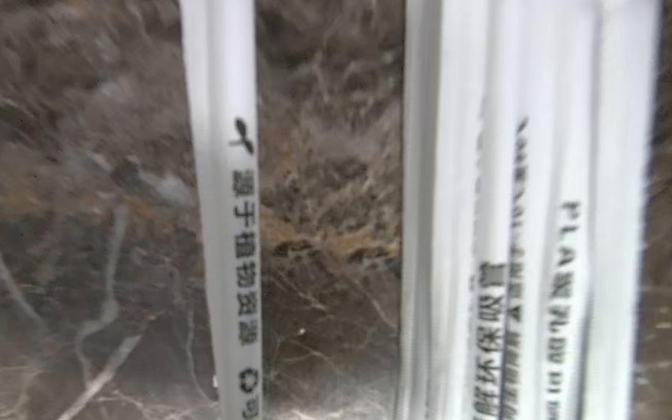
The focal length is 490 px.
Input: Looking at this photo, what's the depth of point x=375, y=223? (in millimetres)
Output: 131
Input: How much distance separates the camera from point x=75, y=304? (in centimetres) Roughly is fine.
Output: 13
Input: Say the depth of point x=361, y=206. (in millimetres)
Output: 131
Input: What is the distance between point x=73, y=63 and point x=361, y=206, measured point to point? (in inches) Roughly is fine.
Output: 3
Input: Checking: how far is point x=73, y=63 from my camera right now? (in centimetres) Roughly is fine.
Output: 12
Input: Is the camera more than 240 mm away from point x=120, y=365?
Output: No.
